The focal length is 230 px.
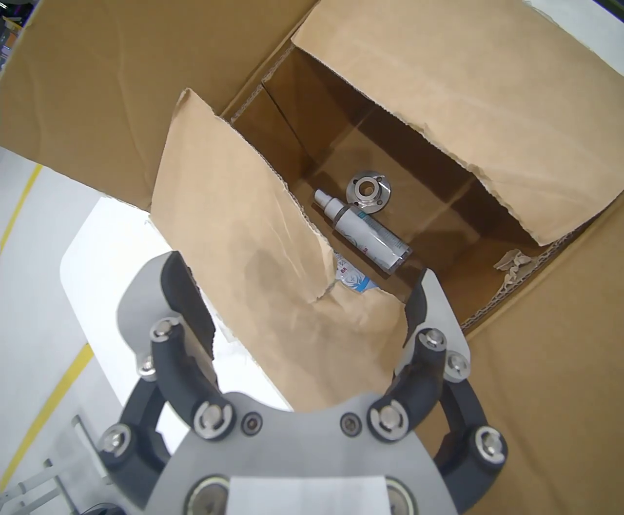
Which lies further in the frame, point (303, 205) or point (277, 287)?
point (303, 205)

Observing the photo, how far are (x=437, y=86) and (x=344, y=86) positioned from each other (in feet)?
0.485

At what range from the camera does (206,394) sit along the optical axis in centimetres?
6.4

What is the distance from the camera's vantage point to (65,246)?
1411 mm

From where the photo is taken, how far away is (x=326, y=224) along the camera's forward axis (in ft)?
1.044

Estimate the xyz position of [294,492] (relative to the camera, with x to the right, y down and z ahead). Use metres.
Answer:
(-0.002, 0.049, 0.046)

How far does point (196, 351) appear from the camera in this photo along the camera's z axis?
0.079 meters

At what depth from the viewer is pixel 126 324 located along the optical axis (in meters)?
0.081

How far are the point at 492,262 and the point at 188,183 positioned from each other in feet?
0.781

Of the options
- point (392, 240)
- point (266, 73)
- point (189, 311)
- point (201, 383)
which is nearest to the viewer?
point (201, 383)

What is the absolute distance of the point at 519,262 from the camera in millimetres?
136

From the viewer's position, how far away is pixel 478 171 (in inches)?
5.05

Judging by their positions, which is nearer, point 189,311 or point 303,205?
point 189,311

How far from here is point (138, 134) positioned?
16.6 centimetres

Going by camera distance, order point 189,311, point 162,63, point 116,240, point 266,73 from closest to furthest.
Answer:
point 189,311 < point 162,63 < point 266,73 < point 116,240

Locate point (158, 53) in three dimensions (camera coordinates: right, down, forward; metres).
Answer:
(-0.097, -0.135, 0.142)

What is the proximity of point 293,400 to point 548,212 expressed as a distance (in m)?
0.188

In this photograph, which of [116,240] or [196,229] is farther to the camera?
[116,240]

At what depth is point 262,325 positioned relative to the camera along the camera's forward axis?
6.15 inches

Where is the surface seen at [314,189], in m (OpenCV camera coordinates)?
(0.014, -0.096, 0.324)

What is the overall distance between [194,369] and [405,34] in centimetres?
21.9

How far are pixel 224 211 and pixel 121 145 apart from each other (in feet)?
0.319

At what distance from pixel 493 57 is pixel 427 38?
4.2 centimetres
